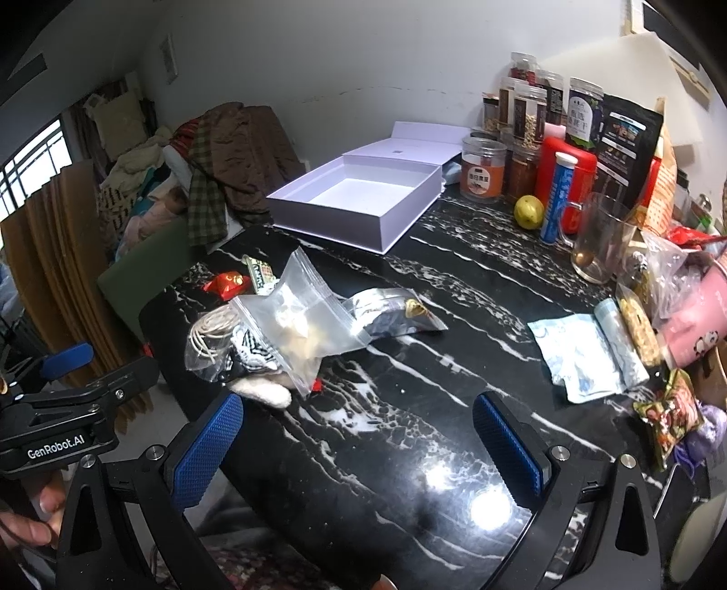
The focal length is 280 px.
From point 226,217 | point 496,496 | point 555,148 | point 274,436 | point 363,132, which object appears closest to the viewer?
point 496,496

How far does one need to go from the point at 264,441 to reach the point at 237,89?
4.762ft

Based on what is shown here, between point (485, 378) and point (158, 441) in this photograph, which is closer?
point (485, 378)

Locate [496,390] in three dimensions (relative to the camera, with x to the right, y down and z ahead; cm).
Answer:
(12.5, 7.2, 22.5)

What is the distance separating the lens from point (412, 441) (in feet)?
0.67

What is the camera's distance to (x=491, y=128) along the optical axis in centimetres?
48.2

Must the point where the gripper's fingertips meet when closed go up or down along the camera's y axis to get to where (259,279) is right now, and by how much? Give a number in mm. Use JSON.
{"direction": "up", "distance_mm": 71}

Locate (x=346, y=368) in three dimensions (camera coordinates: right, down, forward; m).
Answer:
(-0.012, 0.055, 0.261)

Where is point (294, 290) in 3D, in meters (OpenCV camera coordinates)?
(-0.047, -0.014, 0.201)

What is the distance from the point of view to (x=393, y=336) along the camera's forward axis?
279 mm

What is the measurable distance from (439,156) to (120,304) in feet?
4.06

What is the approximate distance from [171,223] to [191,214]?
282 millimetres

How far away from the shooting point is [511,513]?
0.15 meters

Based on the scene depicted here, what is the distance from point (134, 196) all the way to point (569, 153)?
7.598ft

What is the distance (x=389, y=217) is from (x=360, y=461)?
286 mm

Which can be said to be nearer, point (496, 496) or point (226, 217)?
point (496, 496)

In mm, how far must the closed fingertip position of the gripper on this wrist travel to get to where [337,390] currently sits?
123

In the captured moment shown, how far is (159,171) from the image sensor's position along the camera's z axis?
4.387 feet

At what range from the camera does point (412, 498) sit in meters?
0.17

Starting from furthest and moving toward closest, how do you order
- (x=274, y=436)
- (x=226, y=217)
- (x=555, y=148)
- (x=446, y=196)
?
(x=226, y=217) > (x=446, y=196) > (x=555, y=148) > (x=274, y=436)

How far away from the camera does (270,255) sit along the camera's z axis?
40.3 cm

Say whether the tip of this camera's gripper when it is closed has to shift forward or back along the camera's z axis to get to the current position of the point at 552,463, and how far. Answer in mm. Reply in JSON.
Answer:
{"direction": "back", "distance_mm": 69}

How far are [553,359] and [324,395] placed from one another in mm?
228

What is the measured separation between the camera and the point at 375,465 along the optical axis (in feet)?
0.64

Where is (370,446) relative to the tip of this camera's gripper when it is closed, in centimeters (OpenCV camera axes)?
(0.8, 7.3, 7.8)

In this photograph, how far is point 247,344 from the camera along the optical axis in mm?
200

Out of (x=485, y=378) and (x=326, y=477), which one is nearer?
(x=326, y=477)
